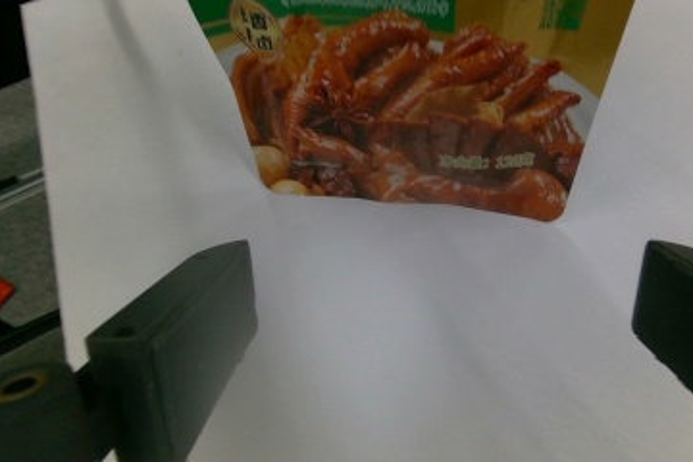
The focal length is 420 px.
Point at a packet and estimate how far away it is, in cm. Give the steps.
Pixel: (416, 101)
Edge pixels: (241, 110), (593, 110)
Size in pixels = 593 − 241 = 352 px
Physical size ≈ 15.6 cm
Depth = focal length × physical size ÷ size in pixels = 420 × 15.6 ÷ 352 = 18.6 cm
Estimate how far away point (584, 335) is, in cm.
18.2
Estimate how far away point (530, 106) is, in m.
0.169
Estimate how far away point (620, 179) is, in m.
0.220
